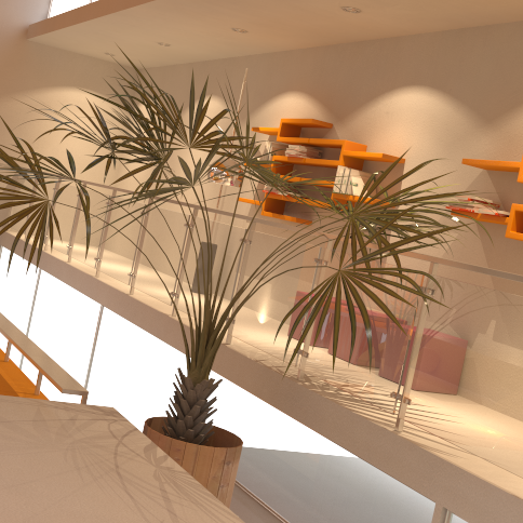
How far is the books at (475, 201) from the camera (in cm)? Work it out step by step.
Endpoints: (457, 199), (499, 202)
Physical span ≈ 28.0 cm
Apparent span = √((499 − 457)² + (202 − 199)²) = 42 px
Focal length ≈ 960 px
Depth = focal length × physical span ÷ apparent span = 960 × 28.0 ÷ 42 = 640.0 cm
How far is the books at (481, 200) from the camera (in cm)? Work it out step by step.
Endpoints: (458, 197), (499, 202)
Physical span ≈ 28.3 cm
Apparent span = √((499 − 458)² + (202 − 197)²) = 41 px
Depth = focal length × physical span ÷ apparent span = 960 × 28.3 ÷ 41 = 662.6 cm
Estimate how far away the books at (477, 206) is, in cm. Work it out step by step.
Endpoints: (450, 207), (497, 208)
Physical span ≈ 31.9 cm
Apparent span = √((497 − 450)² + (208 − 207)²) = 47 px
Depth = focal length × physical span ÷ apparent span = 960 × 31.9 ÷ 47 = 651.6 cm
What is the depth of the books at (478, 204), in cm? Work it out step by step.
Endpoints: (450, 205), (500, 208)
Physical span ≈ 33.7 cm
Apparent span = √((500 − 450)² + (208 − 205)²) = 50 px
Depth = focal length × physical span ÷ apparent span = 960 × 33.7 ÷ 50 = 647.0 cm
